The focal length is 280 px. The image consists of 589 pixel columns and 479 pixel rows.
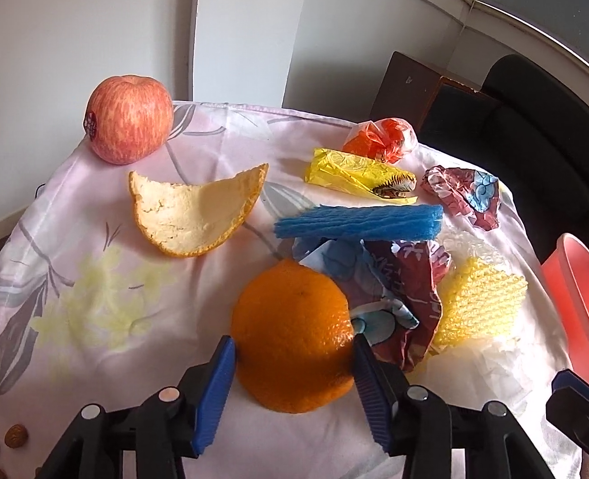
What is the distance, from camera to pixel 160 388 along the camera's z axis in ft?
0.359

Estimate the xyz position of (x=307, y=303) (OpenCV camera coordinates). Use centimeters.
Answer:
(0.5, 2.7, 11.7)

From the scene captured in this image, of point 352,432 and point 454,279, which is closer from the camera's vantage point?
point 352,432

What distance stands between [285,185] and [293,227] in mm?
70

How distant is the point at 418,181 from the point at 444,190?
0.043 metres

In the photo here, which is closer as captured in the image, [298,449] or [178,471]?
[178,471]

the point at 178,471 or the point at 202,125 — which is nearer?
the point at 178,471

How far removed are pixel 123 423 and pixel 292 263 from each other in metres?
0.109

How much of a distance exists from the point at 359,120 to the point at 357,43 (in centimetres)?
42.5

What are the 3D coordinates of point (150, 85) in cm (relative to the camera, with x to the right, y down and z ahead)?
(-11.6, -13.0, 18.1)

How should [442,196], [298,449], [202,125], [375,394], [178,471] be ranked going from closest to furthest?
[178,471]
[375,394]
[298,449]
[442,196]
[202,125]

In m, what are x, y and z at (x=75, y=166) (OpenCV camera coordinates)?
(-0.194, -0.072, 0.187)

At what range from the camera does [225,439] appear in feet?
0.330

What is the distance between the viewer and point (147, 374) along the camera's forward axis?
0.112 metres

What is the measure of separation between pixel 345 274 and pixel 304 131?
0.555ft

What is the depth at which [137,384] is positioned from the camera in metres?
0.107

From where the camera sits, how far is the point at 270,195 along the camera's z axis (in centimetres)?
20.9

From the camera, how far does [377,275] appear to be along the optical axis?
0.148m

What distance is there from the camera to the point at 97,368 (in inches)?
4.16

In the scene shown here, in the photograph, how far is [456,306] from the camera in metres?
0.133

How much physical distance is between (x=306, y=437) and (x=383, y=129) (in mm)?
234

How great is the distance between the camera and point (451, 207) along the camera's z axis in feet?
0.764

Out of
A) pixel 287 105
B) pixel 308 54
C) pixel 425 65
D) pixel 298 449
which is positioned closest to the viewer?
pixel 298 449
